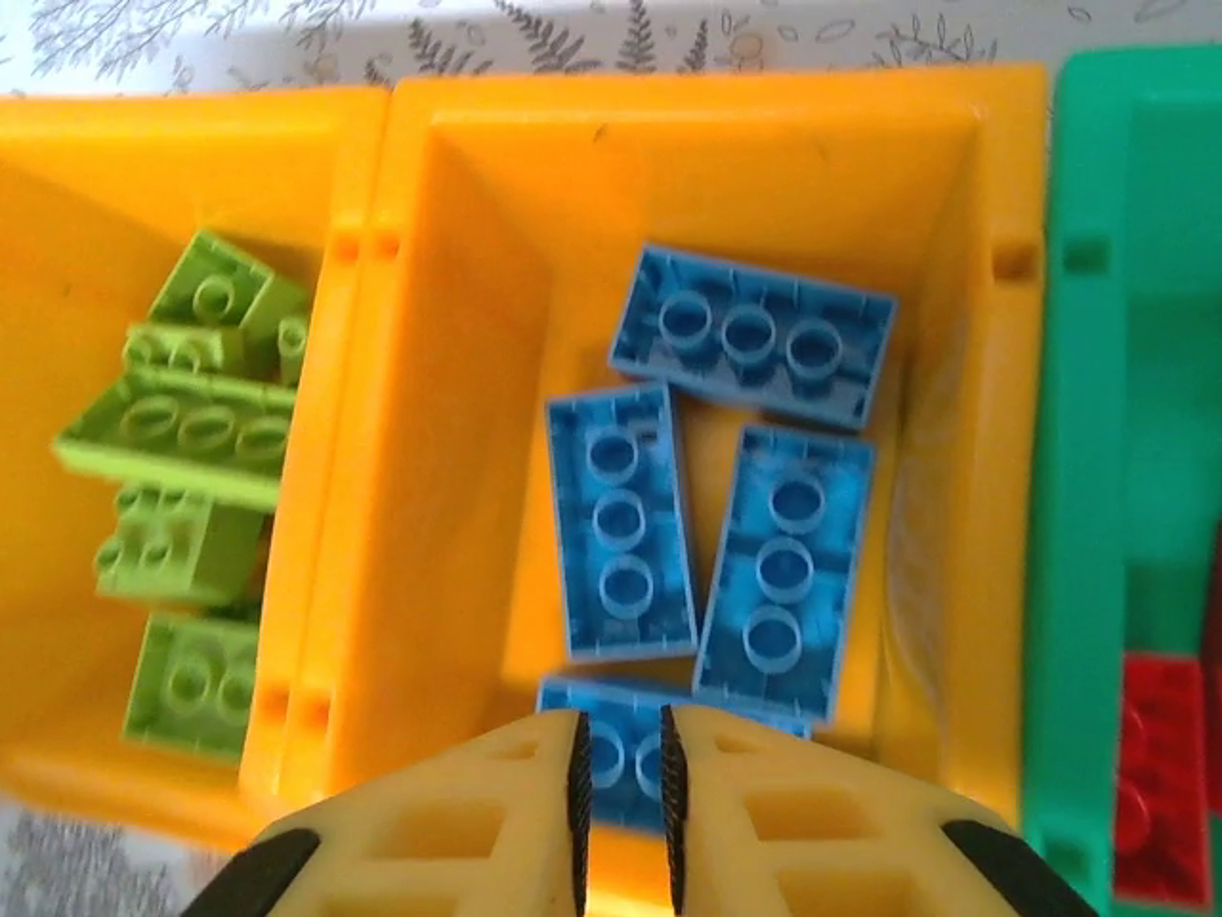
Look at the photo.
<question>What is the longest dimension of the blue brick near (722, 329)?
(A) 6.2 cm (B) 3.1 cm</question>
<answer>(A)</answer>
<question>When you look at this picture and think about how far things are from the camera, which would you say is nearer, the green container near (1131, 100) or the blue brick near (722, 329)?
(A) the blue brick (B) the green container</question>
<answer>(B)</answer>
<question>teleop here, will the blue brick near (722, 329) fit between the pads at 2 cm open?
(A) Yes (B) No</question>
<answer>(B)</answer>
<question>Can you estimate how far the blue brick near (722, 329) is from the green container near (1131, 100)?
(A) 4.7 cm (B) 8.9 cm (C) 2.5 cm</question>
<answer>(B)</answer>
